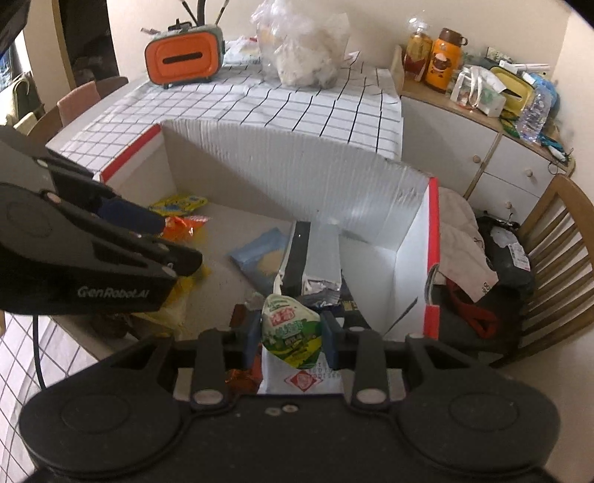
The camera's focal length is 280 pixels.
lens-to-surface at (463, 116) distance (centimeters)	53.4
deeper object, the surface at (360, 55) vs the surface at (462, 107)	surface at (360, 55)
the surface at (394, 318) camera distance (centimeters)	21.5
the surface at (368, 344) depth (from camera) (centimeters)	8.4
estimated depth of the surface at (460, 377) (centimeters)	5.7
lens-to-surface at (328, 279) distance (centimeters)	19.8
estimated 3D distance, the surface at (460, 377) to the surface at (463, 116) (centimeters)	72.2
